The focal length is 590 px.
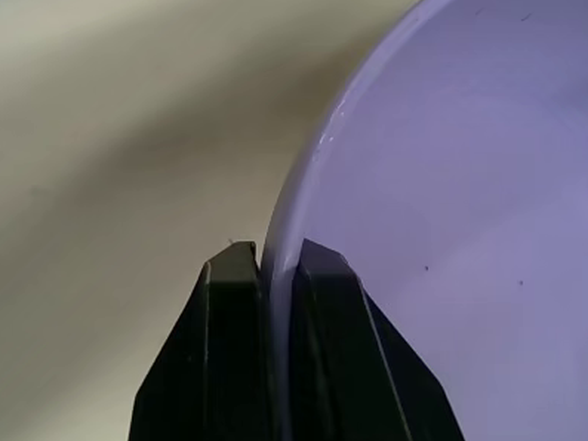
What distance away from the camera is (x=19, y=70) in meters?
0.232

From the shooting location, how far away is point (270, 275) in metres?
0.080

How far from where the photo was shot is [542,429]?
0.465ft

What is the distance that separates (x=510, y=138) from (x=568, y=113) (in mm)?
16

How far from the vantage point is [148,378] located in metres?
0.066

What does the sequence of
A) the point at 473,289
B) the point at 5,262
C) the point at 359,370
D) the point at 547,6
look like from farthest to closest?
the point at 5,262 → the point at 473,289 → the point at 547,6 → the point at 359,370

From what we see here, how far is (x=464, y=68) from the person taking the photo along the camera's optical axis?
0.121 m

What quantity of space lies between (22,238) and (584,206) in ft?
0.616

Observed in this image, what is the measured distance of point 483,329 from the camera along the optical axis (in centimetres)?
13.8

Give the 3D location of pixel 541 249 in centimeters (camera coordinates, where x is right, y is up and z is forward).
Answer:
(5.8, -0.7, 14.4)

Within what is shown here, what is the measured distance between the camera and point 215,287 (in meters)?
0.075

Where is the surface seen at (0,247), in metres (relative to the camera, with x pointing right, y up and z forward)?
(-0.111, -0.011, 0.213)

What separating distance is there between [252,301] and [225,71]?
20.5 centimetres

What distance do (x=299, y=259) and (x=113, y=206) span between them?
167mm

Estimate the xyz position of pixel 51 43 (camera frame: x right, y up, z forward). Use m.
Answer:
(-0.104, 0.076, 0.239)

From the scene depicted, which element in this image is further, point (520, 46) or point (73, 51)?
point (73, 51)

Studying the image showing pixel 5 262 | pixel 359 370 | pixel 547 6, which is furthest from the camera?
pixel 5 262

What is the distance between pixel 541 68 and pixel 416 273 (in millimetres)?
51

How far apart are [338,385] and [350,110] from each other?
37 millimetres

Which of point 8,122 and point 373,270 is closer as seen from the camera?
point 373,270

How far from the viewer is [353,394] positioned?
0.212ft

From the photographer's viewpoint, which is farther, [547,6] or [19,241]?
[19,241]

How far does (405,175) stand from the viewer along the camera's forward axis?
123mm
